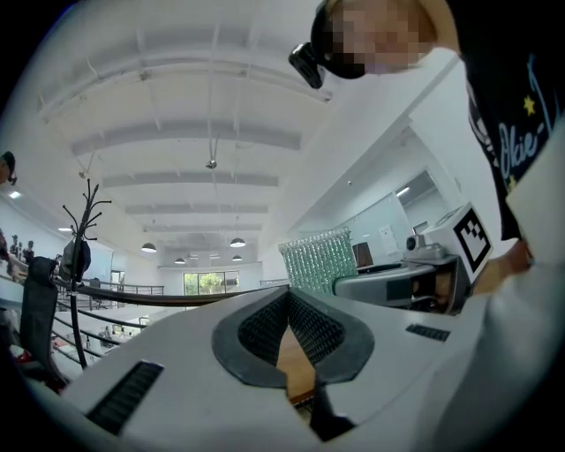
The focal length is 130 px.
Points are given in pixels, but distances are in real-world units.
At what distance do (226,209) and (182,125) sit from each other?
303.2cm

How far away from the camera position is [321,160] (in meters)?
2.29

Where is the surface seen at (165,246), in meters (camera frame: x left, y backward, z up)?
(5.749, -5.042, -0.999)

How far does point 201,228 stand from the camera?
4.99m

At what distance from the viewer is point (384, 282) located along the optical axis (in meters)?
0.10

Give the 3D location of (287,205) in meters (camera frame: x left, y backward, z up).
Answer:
(-0.007, -3.832, 0.589)

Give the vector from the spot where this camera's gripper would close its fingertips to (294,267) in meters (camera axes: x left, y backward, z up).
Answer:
(0.000, -0.030, 0.008)

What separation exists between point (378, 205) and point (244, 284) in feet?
18.40

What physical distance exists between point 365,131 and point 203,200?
4565 mm

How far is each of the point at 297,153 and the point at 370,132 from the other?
6.415 feet

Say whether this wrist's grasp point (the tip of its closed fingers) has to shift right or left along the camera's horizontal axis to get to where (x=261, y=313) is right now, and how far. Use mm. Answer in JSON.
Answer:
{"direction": "left", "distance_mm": 24}

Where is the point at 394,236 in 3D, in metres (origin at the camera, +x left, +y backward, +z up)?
(-2.659, -2.825, -0.261)

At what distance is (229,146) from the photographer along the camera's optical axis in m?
2.50

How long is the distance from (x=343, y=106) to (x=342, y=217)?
3202 millimetres

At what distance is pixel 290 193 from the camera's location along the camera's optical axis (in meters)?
3.63

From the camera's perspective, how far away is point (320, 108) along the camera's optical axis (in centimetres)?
198.4

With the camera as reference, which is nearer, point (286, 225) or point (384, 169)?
point (384, 169)

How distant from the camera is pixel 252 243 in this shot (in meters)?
6.40

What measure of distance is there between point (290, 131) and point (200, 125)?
179.1cm

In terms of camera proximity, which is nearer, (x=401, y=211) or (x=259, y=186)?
(x=401, y=211)

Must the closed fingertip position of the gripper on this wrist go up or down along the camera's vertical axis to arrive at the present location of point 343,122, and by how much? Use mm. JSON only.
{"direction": "up", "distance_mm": 1617}

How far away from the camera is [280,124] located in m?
2.30

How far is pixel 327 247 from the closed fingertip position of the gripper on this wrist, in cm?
5.6

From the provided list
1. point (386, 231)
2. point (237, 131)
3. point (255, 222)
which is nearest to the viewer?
point (237, 131)

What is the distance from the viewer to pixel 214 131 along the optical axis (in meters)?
2.09

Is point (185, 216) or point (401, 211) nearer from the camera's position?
point (401, 211)

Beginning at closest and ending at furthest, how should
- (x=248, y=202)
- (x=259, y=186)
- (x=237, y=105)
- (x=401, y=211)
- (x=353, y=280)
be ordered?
(x=353, y=280), (x=237, y=105), (x=401, y=211), (x=259, y=186), (x=248, y=202)
